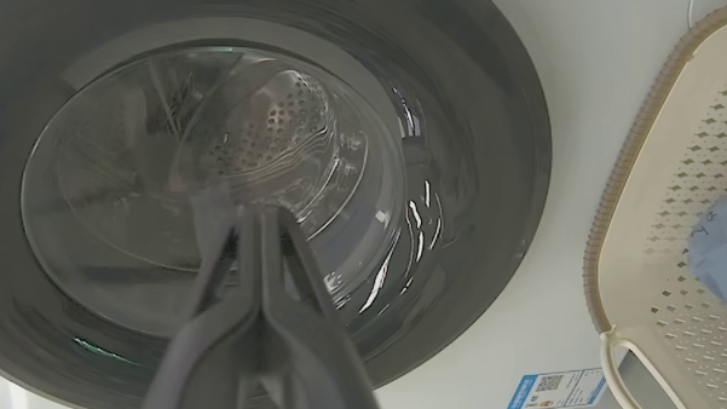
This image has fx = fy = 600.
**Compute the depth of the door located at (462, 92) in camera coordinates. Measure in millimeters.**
~388 mm

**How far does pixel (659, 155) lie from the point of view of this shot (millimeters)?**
~499 mm

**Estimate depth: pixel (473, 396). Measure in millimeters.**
~659 mm

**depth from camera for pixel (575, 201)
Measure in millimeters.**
~528 mm

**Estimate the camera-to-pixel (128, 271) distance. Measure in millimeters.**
~485 mm

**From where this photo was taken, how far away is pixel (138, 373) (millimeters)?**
~506 mm

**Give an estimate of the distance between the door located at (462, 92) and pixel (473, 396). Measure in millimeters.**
~377 mm

